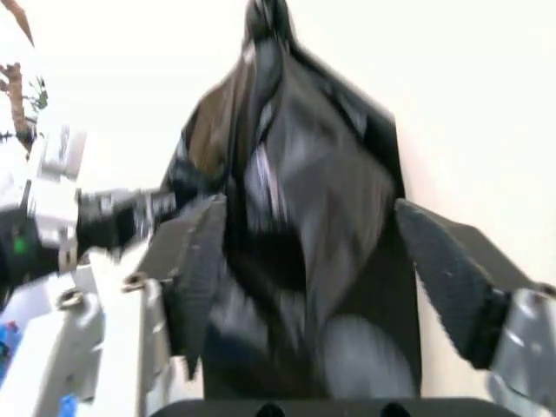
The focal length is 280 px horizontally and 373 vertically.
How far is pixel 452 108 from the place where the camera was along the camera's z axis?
0.996 feet

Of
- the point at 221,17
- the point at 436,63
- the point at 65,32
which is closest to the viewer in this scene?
the point at 436,63

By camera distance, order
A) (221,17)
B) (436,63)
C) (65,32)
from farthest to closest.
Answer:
(65,32) → (221,17) → (436,63)

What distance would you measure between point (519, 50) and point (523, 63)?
0.010m

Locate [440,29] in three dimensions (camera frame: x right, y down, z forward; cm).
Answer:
(17.5, -14.5, 29.6)

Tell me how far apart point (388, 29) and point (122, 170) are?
499 mm

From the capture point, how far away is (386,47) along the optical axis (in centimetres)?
32.1

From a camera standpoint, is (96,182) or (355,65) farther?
(96,182)

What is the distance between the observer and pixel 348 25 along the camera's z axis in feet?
1.096

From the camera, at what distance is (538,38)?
26.5 centimetres

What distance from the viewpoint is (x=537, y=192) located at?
284mm

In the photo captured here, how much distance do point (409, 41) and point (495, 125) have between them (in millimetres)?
111

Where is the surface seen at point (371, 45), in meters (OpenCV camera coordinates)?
(0.113, -0.145, 0.328)

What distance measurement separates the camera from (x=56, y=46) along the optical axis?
590 millimetres

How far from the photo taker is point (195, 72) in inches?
17.38

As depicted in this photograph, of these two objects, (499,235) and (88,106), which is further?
(88,106)

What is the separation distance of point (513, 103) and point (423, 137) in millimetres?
83

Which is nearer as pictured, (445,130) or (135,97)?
(445,130)

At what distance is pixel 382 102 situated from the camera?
1.091 ft

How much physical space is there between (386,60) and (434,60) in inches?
1.97

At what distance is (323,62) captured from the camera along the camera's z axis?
0.354 meters

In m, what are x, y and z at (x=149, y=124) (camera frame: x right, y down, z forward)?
(-0.223, -0.116, 0.502)

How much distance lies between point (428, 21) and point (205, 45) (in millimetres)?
299
